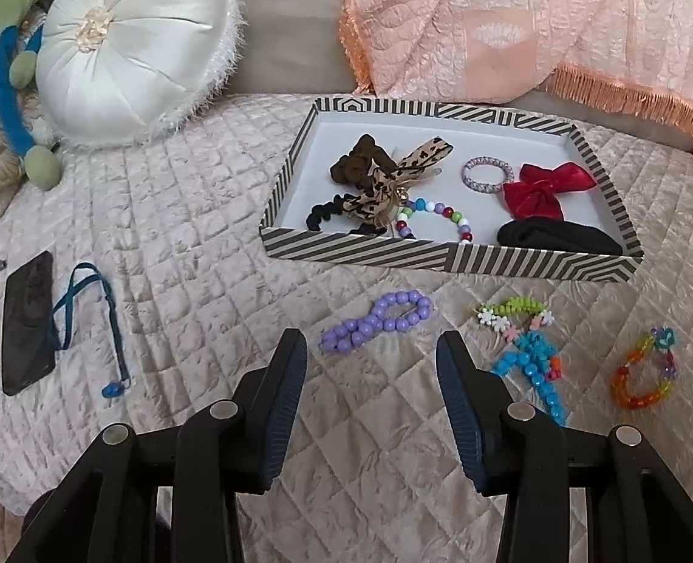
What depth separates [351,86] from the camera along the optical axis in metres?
0.527

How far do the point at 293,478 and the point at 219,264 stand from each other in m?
0.188

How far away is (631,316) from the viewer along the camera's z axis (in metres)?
0.253

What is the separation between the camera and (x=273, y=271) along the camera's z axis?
0.304 m

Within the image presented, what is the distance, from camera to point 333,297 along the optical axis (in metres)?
0.284

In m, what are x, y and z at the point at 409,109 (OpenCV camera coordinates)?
(0.073, -0.204, 0.408)

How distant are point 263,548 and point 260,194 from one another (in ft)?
1.036

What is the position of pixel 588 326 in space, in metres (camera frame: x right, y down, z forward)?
(0.190, 0.039, 0.252)

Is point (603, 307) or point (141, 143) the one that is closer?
point (603, 307)

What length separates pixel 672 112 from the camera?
36.4 centimetres

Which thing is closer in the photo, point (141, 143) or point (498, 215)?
point (498, 215)

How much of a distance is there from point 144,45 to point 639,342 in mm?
634

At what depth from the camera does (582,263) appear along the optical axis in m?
0.260

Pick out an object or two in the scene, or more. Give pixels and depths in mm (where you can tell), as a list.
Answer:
- blue lanyard (115,324): 260 mm
- white round cushion (132,31): 356 mm
- red bow (548,186): 323 mm
- striped tray (435,260): 283 mm
- black band (560,236)
- orange bracelet (645,371)

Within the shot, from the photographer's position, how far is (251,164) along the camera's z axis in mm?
404

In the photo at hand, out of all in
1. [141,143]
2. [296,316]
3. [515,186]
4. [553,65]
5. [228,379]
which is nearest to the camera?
[228,379]

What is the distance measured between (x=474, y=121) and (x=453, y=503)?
0.402m

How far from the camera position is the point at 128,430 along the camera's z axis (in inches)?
2.81
